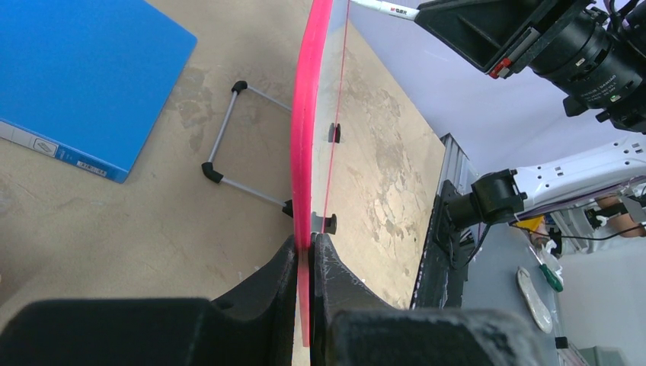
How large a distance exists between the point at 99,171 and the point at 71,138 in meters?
0.032

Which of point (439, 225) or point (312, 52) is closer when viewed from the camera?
point (312, 52)

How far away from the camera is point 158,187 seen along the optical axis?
30.1cm

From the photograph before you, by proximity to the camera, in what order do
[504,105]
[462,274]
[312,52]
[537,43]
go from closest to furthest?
[312,52], [537,43], [462,274], [504,105]

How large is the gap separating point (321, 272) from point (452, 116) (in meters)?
0.845

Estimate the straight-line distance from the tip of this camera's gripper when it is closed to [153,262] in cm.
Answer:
19.2

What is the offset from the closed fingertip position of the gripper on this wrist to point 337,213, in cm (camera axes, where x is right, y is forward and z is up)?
(2.2, 31.6, -1.3)

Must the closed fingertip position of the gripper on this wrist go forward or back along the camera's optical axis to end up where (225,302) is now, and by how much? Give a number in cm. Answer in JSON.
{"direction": "back", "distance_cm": 7.2}

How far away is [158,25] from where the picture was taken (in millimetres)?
355

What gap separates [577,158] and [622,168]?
5.9 cm

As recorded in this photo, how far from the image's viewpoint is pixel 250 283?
9.1 centimetres

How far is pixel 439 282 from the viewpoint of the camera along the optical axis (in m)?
0.564

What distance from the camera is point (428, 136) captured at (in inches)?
31.43

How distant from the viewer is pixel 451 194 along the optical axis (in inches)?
28.62

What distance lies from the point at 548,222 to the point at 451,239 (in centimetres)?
51.5

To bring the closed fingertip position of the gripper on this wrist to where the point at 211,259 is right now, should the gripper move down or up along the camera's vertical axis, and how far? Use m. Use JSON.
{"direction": "down", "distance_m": 0.044}

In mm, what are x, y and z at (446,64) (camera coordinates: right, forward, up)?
(284, 778, 291)

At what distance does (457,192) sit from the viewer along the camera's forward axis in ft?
2.470

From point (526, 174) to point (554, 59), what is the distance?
32.3cm

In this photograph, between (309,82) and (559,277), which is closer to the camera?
(309,82)

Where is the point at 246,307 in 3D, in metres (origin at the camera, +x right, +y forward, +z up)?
(-0.018, 0.072, -0.027)

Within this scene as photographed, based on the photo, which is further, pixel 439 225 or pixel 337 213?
pixel 439 225

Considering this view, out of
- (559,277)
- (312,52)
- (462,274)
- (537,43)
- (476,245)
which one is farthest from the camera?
(559,277)

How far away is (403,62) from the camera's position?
0.811m

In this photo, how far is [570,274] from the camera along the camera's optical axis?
1009 millimetres

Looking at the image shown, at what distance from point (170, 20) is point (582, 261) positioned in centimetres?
123.6

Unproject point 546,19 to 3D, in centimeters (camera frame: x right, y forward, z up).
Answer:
(18.5, 27.4, 14.1)
